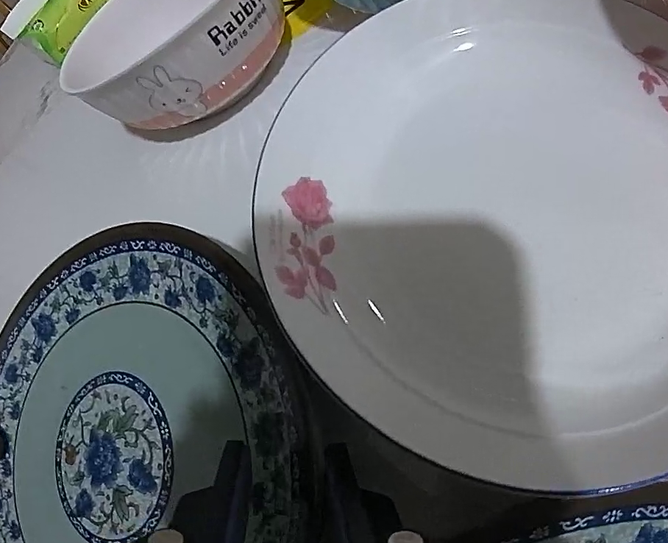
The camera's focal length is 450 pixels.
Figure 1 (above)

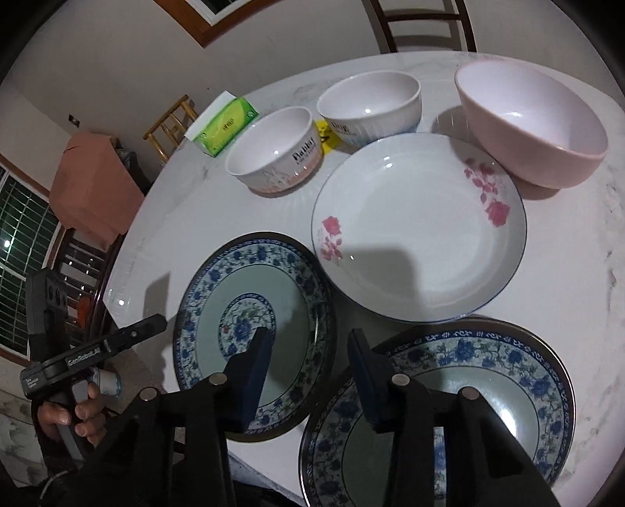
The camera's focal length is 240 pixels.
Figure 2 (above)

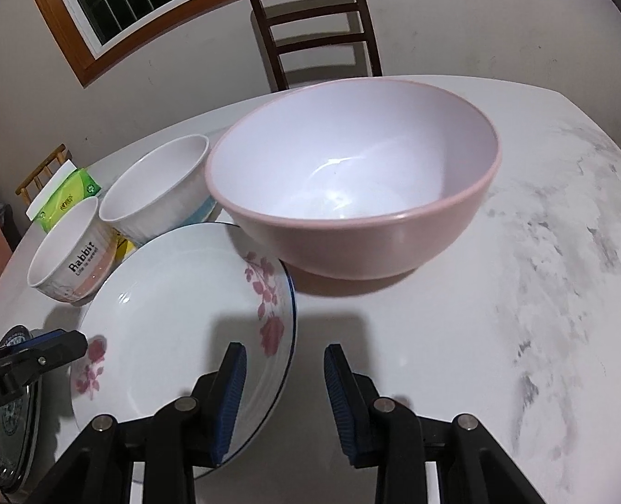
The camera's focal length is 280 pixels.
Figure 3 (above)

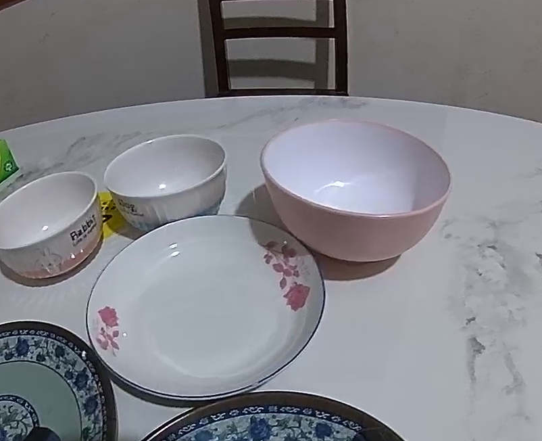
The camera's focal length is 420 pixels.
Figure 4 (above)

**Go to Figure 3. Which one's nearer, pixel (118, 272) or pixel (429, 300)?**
pixel (429, 300)

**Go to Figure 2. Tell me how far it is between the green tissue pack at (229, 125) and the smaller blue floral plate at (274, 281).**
about 0.371 m

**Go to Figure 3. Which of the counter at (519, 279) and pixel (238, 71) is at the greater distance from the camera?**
pixel (238, 71)

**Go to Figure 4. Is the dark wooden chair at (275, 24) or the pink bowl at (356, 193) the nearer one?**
the pink bowl

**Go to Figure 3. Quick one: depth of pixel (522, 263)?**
about 0.147 m

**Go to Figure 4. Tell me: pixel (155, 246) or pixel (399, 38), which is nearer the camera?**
pixel (155, 246)

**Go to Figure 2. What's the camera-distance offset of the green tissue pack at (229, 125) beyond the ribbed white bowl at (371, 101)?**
about 0.163 m

